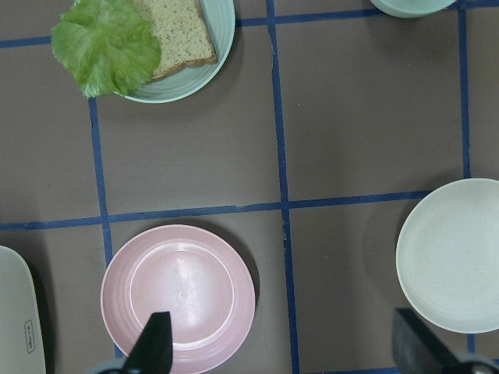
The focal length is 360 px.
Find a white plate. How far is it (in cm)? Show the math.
Position in the image: (447, 245)
Edges: (447, 185), (447, 329)
Span in the image = 329 - 185 = 144 px
Physical span ≈ 19.1 cm
Depth = focal length · physical span / span in the image = 360 · 19.1 / 144 = 47.8 cm
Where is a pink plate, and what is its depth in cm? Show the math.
Position in the image: (177, 269)
Edges: (108, 268), (250, 327)
Span in the image = √((250 - 108)² + (327 - 268)²) = 154 px
Physical span ≈ 20.2 cm
Depth = focal length · physical span / span in the image = 360 · 20.2 / 154 = 47.2 cm
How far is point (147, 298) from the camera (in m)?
0.496
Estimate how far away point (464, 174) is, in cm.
48.1
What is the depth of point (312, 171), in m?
0.484
